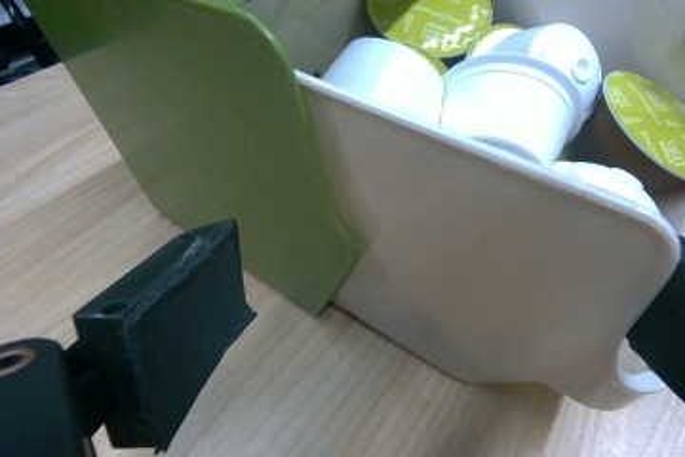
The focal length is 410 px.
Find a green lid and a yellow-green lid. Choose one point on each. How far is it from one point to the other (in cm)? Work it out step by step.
Green lid: pixel (436, 25), depth: about 17.4 cm
Yellow-green lid: pixel (665, 128), depth: about 15.1 cm
Offset across the image: about 9.5 cm
Depth offset = 17.4 - 15.1 = 2.3 cm
Distance = sqrt(offset across the image^2 + depth offset^2) = sqrt(9.5^2 + 2.3^2) = 9.8 cm
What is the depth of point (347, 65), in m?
0.135
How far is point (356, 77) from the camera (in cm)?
13.1
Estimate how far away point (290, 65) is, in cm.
8.8
